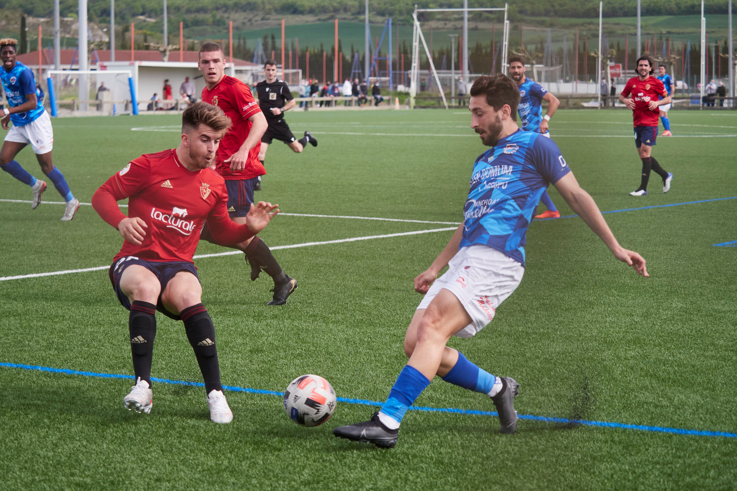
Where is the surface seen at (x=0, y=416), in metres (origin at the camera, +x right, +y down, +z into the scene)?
(-1.66, 0.77, 3.59)

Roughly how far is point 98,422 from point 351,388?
3.93ft

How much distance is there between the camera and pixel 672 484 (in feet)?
9.38

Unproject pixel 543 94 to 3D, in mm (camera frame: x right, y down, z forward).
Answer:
(2152, -1860, 9758)

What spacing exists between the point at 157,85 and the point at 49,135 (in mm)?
41462

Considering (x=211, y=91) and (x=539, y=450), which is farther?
(x=211, y=91)

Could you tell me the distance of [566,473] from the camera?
300 centimetres

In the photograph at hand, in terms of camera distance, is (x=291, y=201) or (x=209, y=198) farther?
(x=291, y=201)

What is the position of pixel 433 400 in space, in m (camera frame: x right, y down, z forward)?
(0.31, 0.74, 3.80)

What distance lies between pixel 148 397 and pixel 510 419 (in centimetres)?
159

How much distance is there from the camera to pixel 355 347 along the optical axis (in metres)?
4.62

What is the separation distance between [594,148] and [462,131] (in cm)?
917

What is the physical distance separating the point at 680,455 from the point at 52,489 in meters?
2.37

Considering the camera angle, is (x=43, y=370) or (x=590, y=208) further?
(x=43, y=370)

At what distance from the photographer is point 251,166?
611 centimetres

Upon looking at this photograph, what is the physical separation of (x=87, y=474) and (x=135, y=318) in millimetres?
791

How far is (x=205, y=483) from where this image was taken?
2.92m

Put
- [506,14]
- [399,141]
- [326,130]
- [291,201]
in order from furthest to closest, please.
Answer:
[326,130]
[399,141]
[291,201]
[506,14]

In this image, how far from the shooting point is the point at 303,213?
10.0m

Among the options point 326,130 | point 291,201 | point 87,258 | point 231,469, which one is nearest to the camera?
point 231,469

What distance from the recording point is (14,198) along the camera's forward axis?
1145cm

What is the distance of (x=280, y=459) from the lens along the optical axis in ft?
10.3

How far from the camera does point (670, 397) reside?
12.3 ft
